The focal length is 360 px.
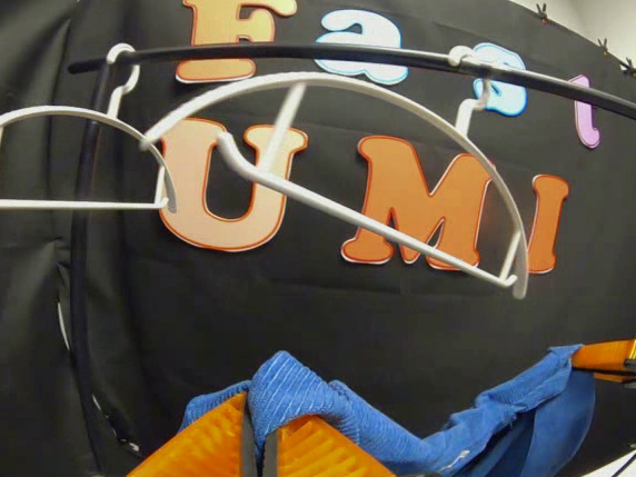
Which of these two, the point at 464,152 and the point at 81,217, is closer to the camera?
the point at 81,217

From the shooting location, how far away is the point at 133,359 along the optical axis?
792 millimetres

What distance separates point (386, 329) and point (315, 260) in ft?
0.846

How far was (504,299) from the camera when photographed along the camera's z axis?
829 millimetres

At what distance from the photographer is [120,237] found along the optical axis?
73.4 centimetres

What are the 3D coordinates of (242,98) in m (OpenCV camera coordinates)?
(-0.151, -0.335, 0.682)

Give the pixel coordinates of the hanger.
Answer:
(356, 171)

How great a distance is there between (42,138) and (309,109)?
0.589 metres

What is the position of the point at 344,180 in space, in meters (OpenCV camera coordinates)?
(0.057, -0.138, 0.744)

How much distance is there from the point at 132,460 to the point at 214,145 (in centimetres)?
107.9

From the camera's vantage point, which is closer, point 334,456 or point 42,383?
point 334,456

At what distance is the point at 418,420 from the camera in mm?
858

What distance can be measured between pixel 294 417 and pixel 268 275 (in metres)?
0.661

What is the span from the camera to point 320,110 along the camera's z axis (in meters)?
0.715

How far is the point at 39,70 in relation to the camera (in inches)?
19.75

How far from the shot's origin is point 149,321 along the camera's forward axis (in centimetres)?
76.4

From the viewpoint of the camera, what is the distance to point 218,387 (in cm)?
80.3
